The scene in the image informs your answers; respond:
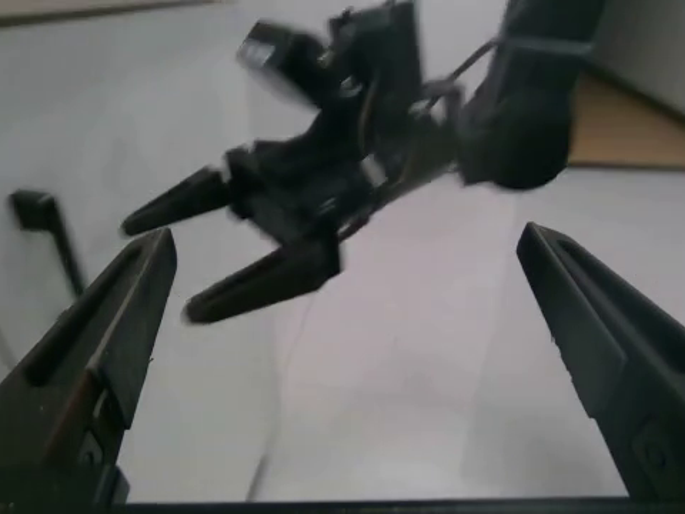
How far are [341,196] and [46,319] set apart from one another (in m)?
0.21

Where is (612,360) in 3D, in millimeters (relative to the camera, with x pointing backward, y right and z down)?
(-92, 52, 20)

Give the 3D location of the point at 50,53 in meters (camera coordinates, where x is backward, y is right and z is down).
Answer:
(-0.273, -0.178, -0.124)

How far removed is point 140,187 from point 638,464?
39.3 centimetres

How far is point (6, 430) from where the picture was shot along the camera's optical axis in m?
0.07

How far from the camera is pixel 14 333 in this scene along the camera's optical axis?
26.6 centimetres

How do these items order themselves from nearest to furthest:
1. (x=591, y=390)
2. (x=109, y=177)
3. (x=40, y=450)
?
(x=40, y=450) → (x=591, y=390) → (x=109, y=177)

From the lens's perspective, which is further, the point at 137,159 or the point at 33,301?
the point at 137,159

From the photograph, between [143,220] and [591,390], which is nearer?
[591,390]

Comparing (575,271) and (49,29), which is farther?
(49,29)

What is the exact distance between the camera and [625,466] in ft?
0.29

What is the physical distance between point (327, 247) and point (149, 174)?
23.4 cm

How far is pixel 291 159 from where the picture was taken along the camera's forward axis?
268 millimetres

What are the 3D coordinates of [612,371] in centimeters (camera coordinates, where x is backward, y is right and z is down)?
(-9.2, 5.2, 2.2)

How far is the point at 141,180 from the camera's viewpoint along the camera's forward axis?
391 mm

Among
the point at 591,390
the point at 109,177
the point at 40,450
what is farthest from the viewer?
the point at 109,177

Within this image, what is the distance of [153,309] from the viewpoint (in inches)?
4.28

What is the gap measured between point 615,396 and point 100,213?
346mm

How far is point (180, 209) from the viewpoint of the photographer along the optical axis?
0.922 feet

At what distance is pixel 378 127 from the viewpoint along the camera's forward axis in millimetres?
269

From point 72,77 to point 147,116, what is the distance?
9.4cm

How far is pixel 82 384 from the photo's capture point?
2.97 inches

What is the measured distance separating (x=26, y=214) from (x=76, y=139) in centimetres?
7.7
